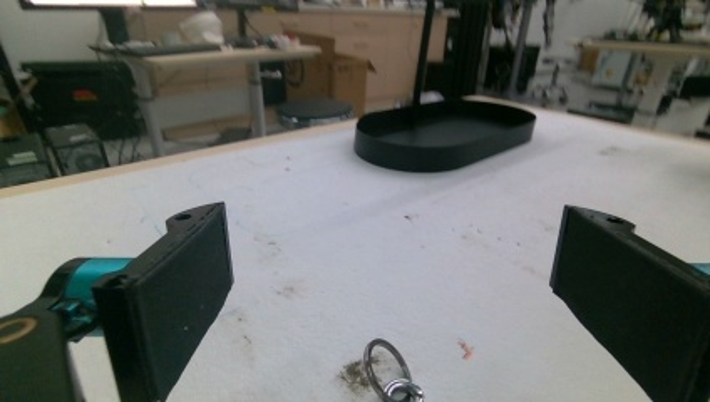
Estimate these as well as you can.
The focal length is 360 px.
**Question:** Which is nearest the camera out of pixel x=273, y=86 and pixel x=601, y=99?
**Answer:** pixel x=273, y=86

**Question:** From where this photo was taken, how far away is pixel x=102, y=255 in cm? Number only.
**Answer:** 25.5

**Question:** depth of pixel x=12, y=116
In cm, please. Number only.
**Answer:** 186.2

